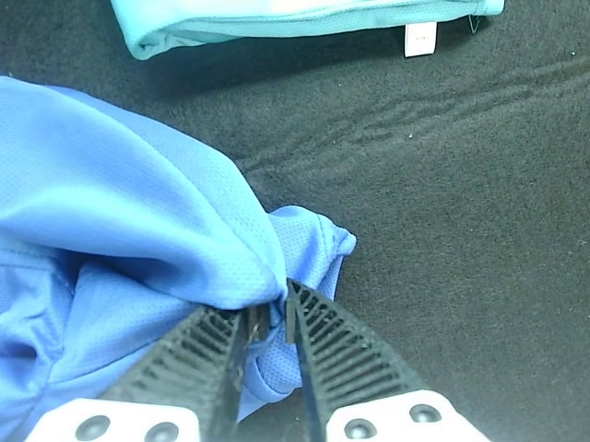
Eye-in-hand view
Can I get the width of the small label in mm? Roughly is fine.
14 mm
